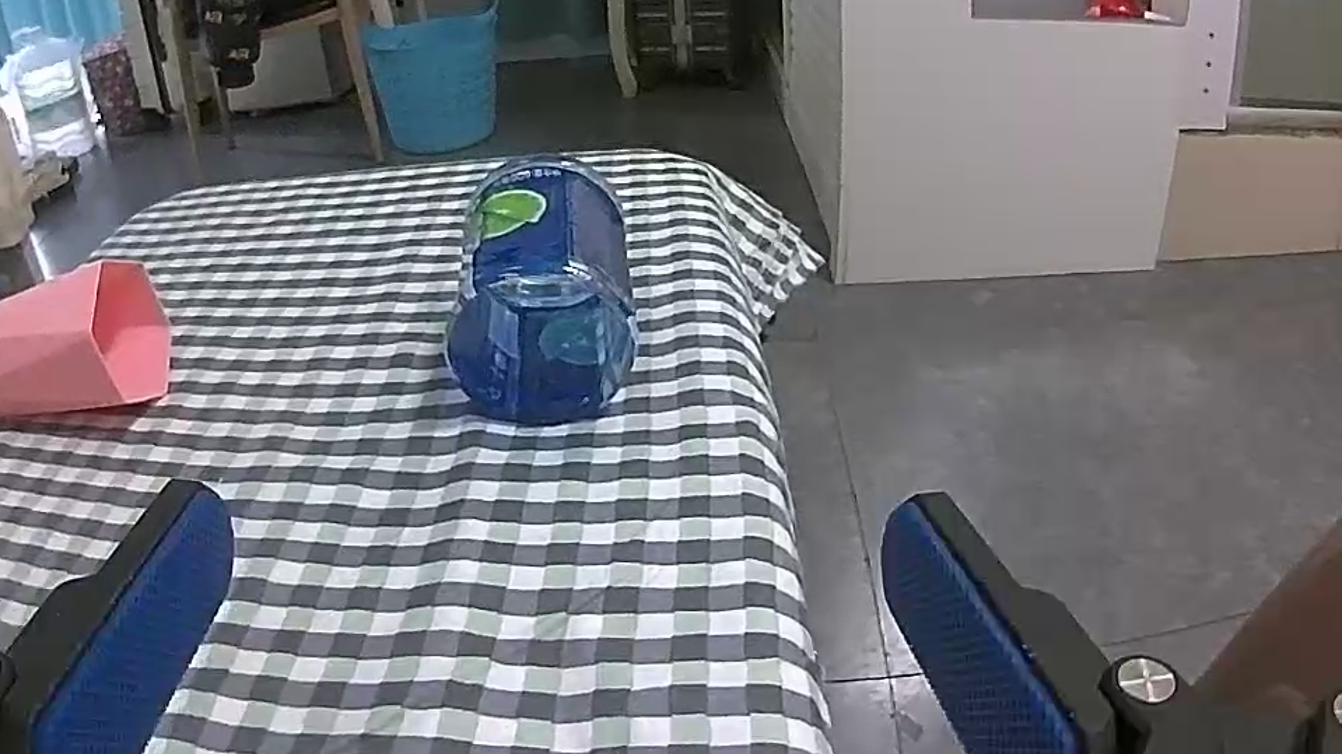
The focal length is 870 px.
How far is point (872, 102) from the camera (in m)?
1.199
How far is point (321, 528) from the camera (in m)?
0.272
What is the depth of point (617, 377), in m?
0.304
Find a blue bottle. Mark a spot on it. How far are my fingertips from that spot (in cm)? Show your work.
Where the fingertips would meet: at (568, 489), depth ≈ 12.9 cm
Blue bottle: at (542, 346), depth ≈ 29.4 cm
Forward = object depth - fingertip depth = 29.4 - 12.9 = 16.5 cm
Right of the fingertips ≈ -0.8 cm
Down from the fingertips ≈ -0.4 cm
Distance = √(forward² + right² + down²) = √(16.5² + (-0.8)² + (-0.4)²) = 16.5 cm
